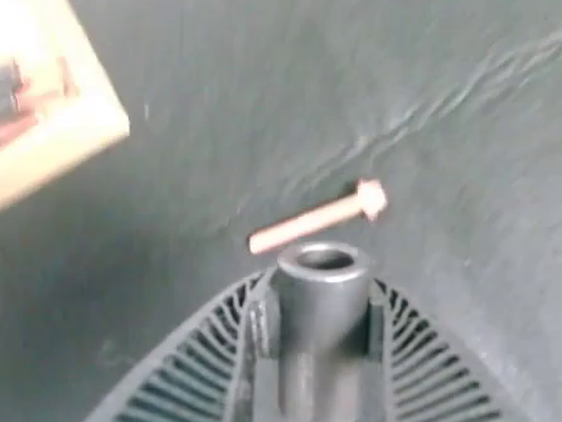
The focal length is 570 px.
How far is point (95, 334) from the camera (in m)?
0.319
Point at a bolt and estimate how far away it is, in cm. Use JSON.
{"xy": [367, 200], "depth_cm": 30.2}
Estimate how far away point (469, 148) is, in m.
0.304
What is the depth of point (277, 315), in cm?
12.7
